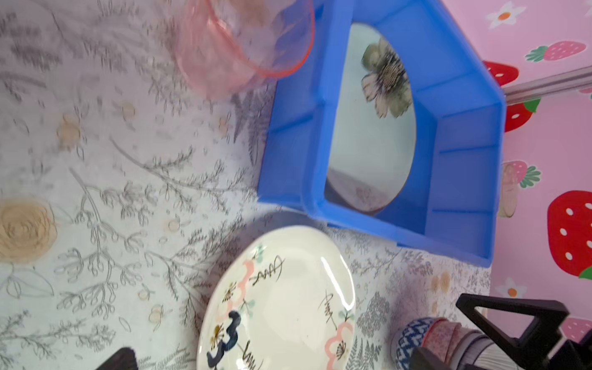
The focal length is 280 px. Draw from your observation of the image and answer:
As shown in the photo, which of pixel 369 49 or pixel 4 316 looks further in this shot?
pixel 369 49

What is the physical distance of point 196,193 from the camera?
0.785 ft

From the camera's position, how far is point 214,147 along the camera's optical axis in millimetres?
252

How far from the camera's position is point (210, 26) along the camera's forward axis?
165 millimetres

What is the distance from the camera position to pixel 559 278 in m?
0.665

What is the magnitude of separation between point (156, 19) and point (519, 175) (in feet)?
2.902

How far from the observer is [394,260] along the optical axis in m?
0.436

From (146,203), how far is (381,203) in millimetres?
261

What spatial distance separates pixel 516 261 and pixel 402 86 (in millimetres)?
606

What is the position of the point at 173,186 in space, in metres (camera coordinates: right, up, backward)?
(-0.103, -0.002, -0.227)

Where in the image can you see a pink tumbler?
(250, 21)

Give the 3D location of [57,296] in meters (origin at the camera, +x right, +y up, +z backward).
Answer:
(-0.161, -0.070, -0.174)

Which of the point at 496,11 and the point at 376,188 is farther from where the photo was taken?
the point at 496,11

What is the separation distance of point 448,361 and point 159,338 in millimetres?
333

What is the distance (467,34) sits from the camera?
26.33 inches

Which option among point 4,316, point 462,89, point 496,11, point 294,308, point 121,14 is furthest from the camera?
point 496,11

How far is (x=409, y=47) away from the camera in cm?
37.1

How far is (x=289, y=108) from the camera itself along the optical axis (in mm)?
255
